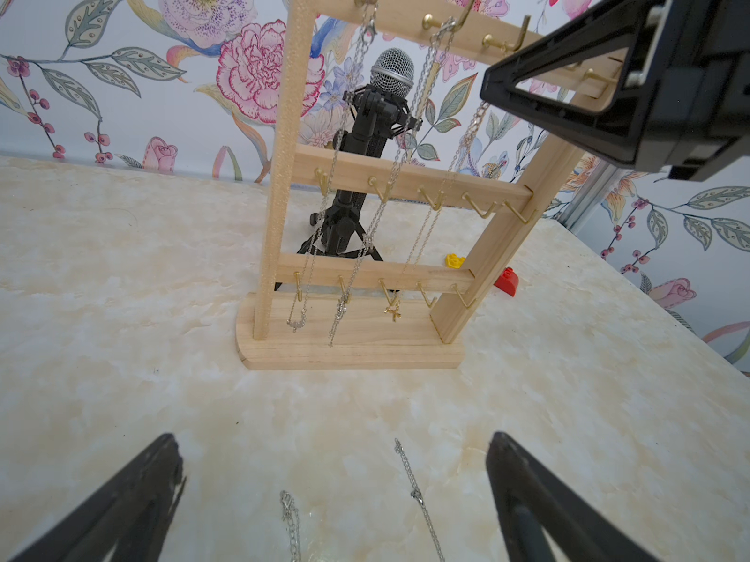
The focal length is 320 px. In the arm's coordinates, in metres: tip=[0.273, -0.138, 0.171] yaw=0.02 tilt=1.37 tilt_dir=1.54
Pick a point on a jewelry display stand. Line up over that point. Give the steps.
Jewelry display stand: pixel (376, 177)
Where the gripper would land: below the picture
Error right in the picture ≈ 0.027 m
Error up in the picture ≈ 0.172 m
Picture right, in the arm's axes = (cos(yaw), sin(yaw)) = (cos(0.02), sin(0.02)) = (1.000, 0.020)
Picture up, in the arm's axes = (-sin(yaw), cos(yaw)) = (-0.020, 1.000)
Move = error right × picture right + error up × picture up = 0.027 × (1.000, 0.020) + 0.172 × (-0.020, 1.000) = (0.024, 0.173) m
Target = tip + move = (0.273, -0.138) + (0.024, 0.173) = (0.297, 0.035) m
Length of the move = √(0.024² + 0.173²) = 0.175 m
Lined up before moving (within 0.02 m)? 0.175 ≥ 0.02, so no
